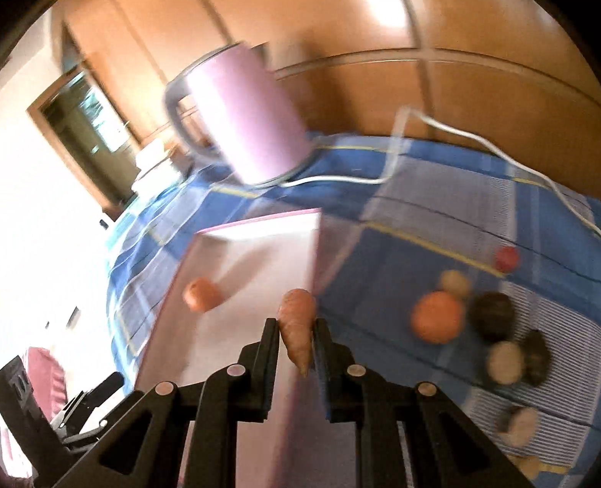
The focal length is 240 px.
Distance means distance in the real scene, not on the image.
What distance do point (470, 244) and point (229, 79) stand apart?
0.36 metres

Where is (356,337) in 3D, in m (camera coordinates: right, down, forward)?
(0.048, 0.079, 0.186)

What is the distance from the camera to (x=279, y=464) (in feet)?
0.36

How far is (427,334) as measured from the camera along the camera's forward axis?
0.15m

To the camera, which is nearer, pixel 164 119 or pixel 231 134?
pixel 231 134

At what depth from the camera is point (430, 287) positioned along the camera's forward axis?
19.0 centimetres

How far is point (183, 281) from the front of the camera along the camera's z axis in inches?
11.27

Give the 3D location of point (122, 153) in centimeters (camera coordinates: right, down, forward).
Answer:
(-312.8, -169.7, 306.3)

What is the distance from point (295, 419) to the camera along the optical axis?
0.498 feet

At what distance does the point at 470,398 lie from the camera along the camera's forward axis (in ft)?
0.38

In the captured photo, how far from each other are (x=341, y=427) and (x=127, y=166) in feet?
15.26

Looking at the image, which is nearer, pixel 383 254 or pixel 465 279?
pixel 465 279

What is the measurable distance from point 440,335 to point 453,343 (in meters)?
0.03

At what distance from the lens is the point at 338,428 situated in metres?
0.14

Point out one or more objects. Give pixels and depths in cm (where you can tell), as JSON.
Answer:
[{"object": "small carrot", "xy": [297, 328], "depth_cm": 10.4}, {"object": "red ball", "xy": [507, 258]}]

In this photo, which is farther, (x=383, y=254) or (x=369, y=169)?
(x=369, y=169)

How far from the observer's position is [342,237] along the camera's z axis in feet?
0.85

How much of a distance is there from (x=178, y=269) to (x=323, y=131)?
0.40 metres
